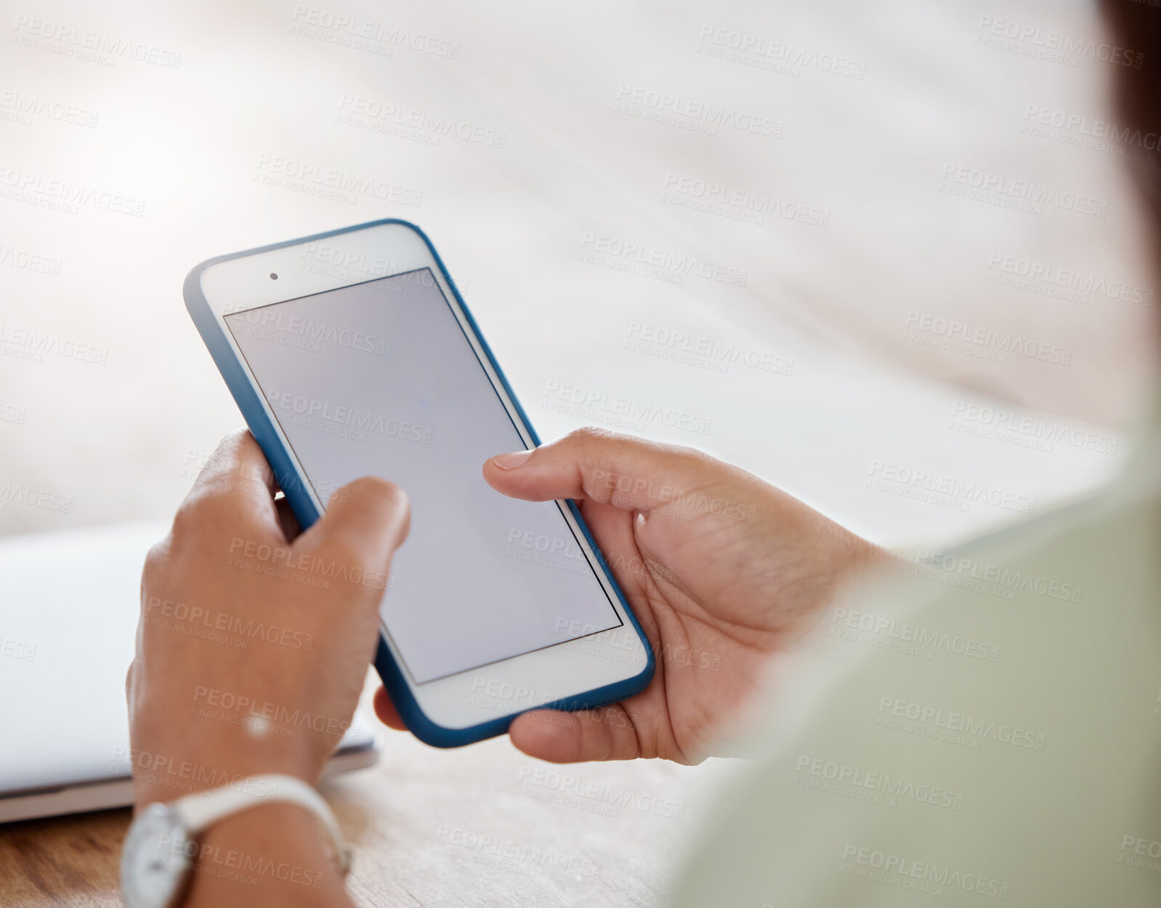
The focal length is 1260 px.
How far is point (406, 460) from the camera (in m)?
0.365
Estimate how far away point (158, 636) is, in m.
0.287
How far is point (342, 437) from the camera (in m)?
0.357
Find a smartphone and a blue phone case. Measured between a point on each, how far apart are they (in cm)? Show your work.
Smartphone: at (431, 434), depth ~ 37.1 cm
Blue phone case: at (312, 514), depth ~ 34.1 cm
Offset across the image ~ 3.6 cm
Depth offset = 37.1 - 34.1 = 3.0 cm
Straight-line distance = sqrt(offset across the image**2 + depth offset**2) = sqrt(3.6**2 + 3.0**2) = 4.7 cm
